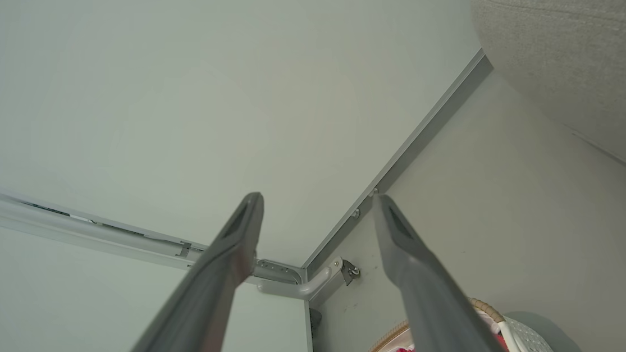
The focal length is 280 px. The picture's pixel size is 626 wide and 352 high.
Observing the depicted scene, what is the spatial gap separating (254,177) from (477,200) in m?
0.536

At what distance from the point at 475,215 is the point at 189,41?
67.7cm

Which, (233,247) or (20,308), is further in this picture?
(20,308)

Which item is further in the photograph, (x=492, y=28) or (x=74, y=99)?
(x=74, y=99)

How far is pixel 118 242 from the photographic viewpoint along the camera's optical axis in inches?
29.06

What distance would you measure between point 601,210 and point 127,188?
3.199 ft

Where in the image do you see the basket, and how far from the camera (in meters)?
(533,342), 0.321 meters

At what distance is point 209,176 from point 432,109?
600mm

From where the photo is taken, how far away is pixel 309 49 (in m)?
0.577

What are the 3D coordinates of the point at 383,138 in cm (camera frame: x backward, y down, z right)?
(-72.0, -9.8, 18.5)

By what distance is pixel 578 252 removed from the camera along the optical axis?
1.294 feet

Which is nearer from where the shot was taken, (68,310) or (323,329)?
(68,310)

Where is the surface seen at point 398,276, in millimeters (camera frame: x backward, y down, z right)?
(-84, 31, 26)

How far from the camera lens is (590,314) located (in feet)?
1.174

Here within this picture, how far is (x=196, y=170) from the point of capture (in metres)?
0.719

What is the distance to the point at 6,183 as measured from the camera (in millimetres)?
666

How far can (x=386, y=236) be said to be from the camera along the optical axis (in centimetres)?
9.0

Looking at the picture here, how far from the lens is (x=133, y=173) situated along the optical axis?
27.50 inches
